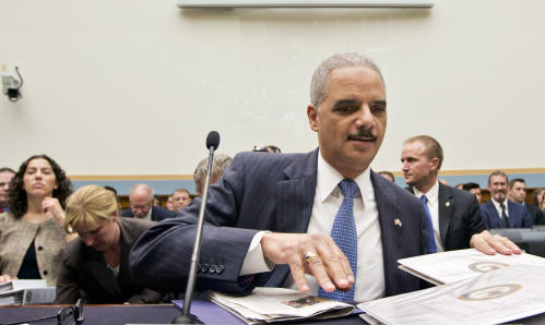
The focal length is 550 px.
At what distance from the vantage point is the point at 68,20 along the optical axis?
7277 mm

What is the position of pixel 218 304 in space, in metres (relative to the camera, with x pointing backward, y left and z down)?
(-1.04, 0.09, 0.26)

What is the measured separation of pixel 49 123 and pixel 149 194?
8.95 ft

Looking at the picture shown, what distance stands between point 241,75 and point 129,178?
1.88 metres

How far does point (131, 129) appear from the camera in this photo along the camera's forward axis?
715 cm

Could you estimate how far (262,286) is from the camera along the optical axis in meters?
1.29

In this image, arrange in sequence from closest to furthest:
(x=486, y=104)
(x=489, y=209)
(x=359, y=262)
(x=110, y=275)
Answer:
(x=359, y=262) → (x=110, y=275) → (x=489, y=209) → (x=486, y=104)

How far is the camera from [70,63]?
724 centimetres

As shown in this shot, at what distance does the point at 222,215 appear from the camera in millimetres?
1388

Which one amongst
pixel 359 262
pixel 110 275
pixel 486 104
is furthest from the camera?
pixel 486 104

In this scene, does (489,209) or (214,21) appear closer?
(489,209)

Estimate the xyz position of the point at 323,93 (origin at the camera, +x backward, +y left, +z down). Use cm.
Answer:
(-140, -13, -18)

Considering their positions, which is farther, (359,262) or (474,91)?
(474,91)

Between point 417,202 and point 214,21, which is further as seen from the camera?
point 214,21

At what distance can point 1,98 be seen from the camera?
7205 mm

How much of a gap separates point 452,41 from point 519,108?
1.22m

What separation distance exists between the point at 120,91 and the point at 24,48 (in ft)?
4.29

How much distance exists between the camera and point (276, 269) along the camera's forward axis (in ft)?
4.26

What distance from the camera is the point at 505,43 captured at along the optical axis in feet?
22.3

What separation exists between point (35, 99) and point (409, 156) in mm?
5585

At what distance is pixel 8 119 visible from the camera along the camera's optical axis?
7202mm

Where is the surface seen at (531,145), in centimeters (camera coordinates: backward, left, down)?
(-665, -329, -21)

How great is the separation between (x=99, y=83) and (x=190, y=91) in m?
1.12
